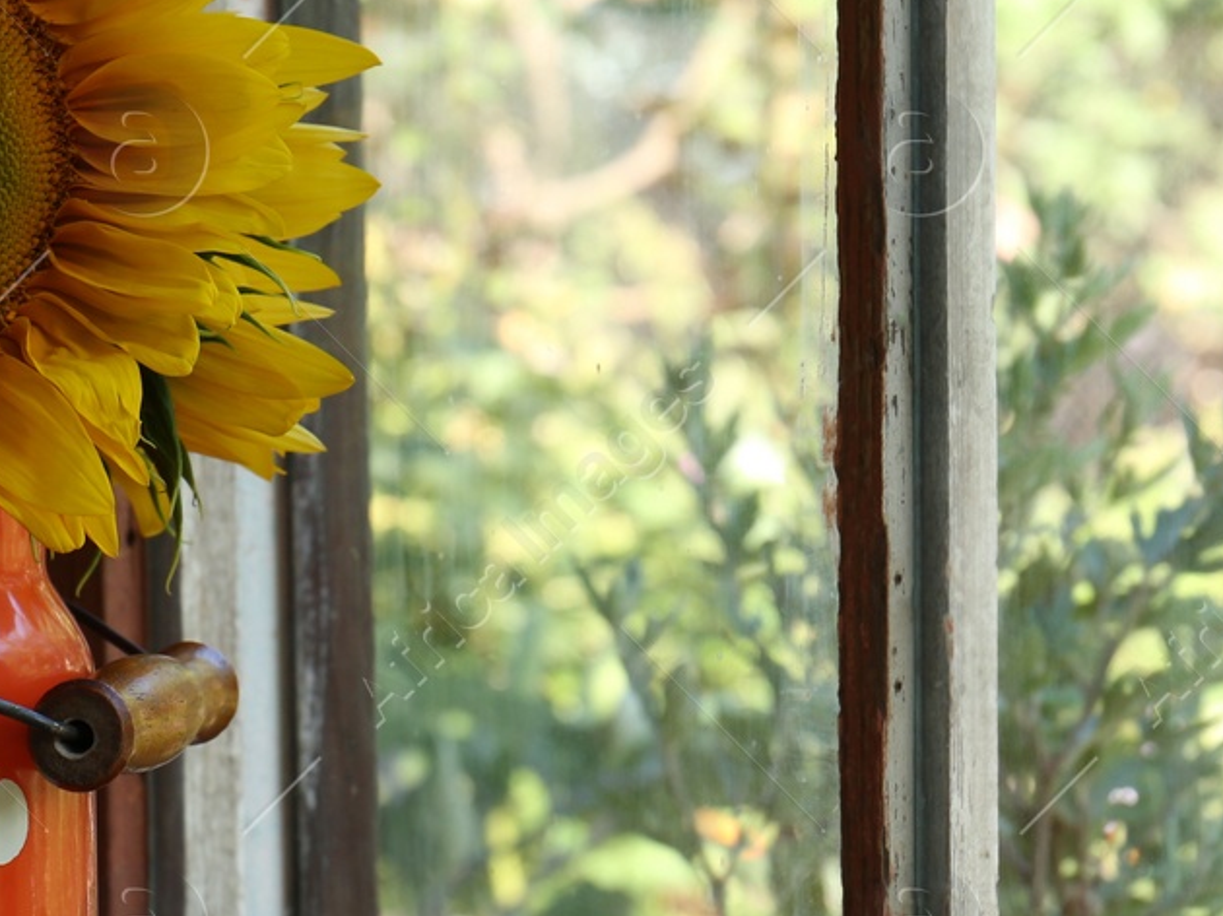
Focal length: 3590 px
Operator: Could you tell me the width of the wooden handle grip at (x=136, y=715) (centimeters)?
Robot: 2.4 cm.
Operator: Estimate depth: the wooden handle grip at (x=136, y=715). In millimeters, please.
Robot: 747 mm.
